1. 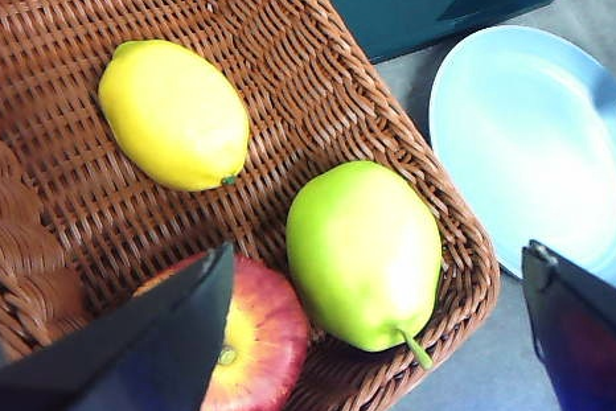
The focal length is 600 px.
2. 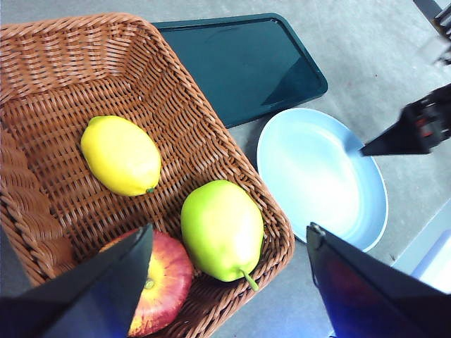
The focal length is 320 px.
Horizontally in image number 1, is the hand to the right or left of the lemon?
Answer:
Right
